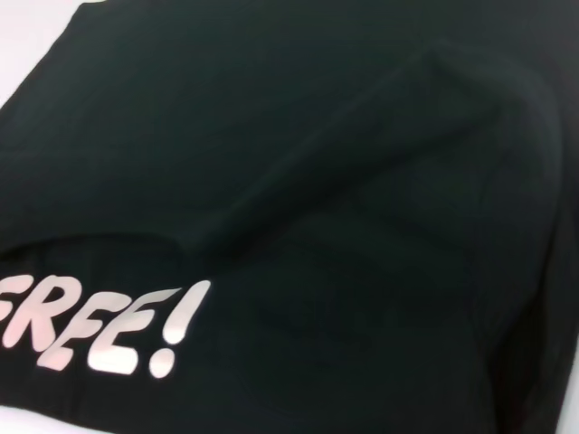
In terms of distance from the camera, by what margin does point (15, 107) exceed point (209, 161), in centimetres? 17 centimeters
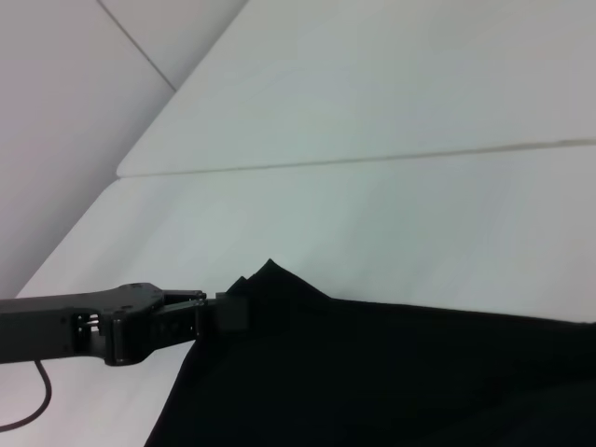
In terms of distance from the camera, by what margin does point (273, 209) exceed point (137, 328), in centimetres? 19 centimeters
